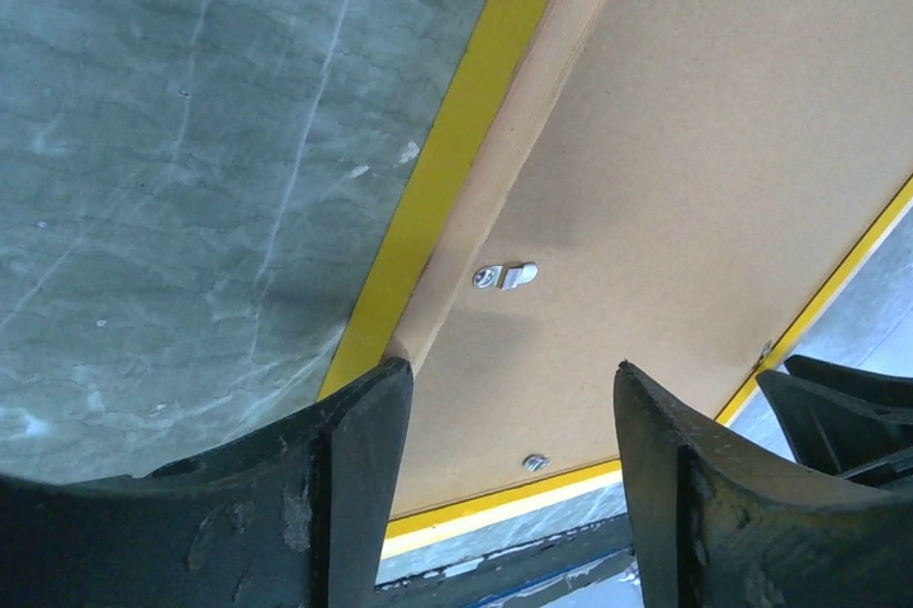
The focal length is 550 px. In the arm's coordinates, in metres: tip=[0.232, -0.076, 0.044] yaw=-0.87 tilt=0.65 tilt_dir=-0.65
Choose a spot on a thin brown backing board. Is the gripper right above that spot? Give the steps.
Thin brown backing board: pixel (752, 114)
Going straight down, the gripper lands at: (456, 311)
Offset right in the image ≈ 0.129 m
Offset up in the image ≈ 0.029 m
Image right, in the arm's axes = (cos(yaw), sin(yaw)) = (cos(-0.87), sin(-0.87)) = (0.645, -0.764)
Image up, in the arm's axes = (-sin(yaw), cos(yaw)) = (0.764, 0.645)
Move = offset right * image right + offset up * image up = 0.129 * (0.645, -0.764) + 0.029 * (0.764, 0.645) = (0.105, -0.080) m
Target = tip + move = (0.232, -0.076) + (0.105, -0.080) = (0.337, -0.156) m
Distance to move = sqrt(0.105^2 + (-0.080)^2) = 0.132 m
Lined up (within 0.02 m)? 0.132 >= 0.02, so no
